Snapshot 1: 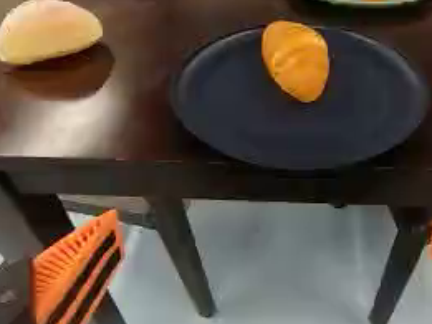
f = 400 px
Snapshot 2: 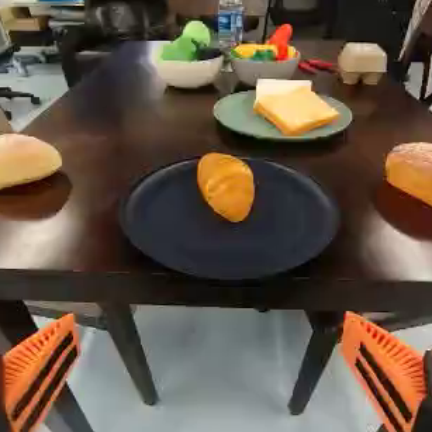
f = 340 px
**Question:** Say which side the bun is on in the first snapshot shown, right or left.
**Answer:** Left

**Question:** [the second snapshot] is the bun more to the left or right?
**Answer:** Left

